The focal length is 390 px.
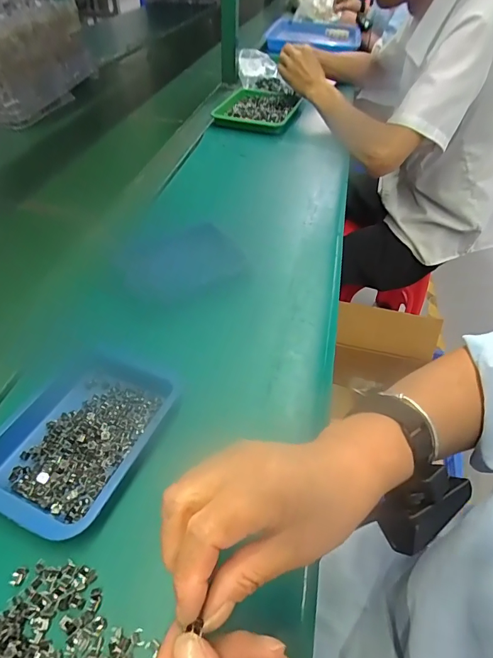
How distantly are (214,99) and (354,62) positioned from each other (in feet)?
1.341

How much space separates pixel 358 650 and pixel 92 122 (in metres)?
1.184

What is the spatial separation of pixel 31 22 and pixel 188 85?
0.445 metres

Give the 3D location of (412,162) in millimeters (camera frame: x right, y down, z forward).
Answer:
(380, -382, 889)

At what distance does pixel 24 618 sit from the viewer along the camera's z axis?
247 mm

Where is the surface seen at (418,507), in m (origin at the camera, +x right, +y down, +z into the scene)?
(0.111, 0.115, 0.249)

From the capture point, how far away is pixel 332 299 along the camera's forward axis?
46.8 cm

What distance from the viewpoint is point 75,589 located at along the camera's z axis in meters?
0.261

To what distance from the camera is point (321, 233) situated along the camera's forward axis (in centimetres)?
58.0

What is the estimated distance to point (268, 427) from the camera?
355 millimetres

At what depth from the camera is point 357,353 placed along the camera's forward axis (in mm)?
1145

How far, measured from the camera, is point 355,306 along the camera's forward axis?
1.090 m

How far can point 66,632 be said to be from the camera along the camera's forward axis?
244 millimetres

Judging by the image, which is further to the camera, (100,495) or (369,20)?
(369,20)

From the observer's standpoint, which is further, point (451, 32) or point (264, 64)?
point (264, 64)

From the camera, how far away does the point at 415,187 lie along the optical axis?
95.4cm

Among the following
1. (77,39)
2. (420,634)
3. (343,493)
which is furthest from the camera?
(77,39)

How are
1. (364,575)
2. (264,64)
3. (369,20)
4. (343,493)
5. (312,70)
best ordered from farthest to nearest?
1. (369,20)
2. (264,64)
3. (312,70)
4. (364,575)
5. (343,493)

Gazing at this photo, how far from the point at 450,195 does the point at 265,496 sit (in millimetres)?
928

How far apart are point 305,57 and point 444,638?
962 mm

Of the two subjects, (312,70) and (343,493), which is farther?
(312,70)

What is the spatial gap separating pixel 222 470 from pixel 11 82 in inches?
38.04

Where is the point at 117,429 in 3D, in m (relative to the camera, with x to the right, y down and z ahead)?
(-0.113, 0.088, 0.338)
